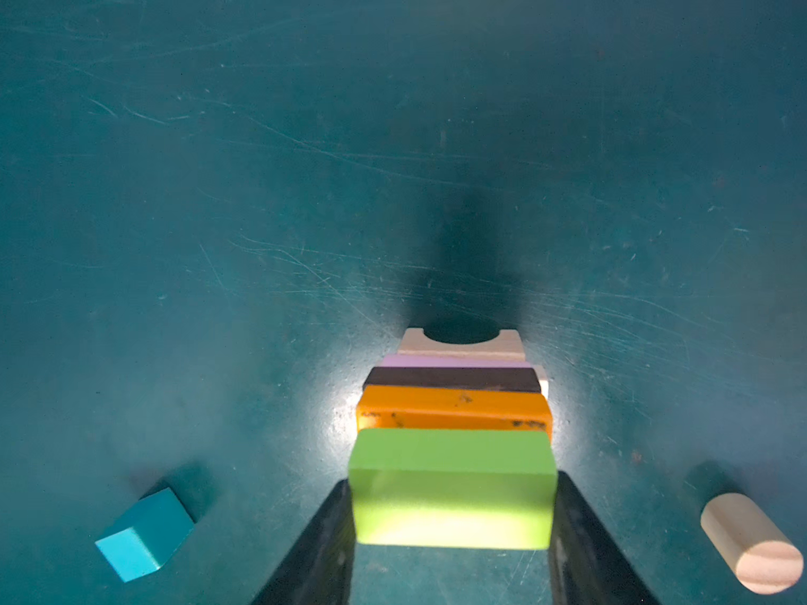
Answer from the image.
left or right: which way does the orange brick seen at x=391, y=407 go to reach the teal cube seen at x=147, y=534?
left
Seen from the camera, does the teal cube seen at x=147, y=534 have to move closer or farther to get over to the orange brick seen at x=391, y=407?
closer
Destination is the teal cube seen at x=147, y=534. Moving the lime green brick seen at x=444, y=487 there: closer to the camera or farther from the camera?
farther
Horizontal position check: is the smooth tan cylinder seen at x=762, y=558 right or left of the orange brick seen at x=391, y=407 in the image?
right
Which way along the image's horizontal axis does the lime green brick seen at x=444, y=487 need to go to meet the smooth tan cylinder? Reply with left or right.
right
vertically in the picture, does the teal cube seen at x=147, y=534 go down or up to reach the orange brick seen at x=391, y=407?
up
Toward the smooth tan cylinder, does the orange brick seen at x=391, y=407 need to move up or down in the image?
down
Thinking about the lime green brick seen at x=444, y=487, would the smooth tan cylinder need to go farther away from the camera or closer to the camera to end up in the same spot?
closer
